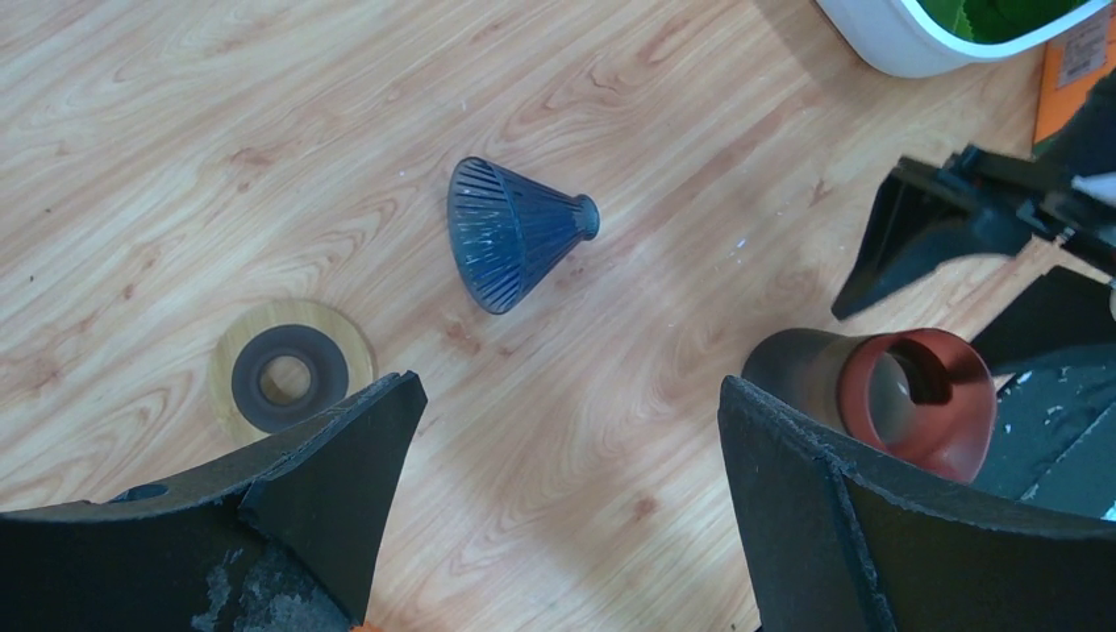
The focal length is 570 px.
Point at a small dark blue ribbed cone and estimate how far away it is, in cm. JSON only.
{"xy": [521, 223], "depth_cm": 30.9}
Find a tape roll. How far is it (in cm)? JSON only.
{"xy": [296, 329], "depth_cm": 35.6}
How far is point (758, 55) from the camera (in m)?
0.428
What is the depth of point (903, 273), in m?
0.263
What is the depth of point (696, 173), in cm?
41.3
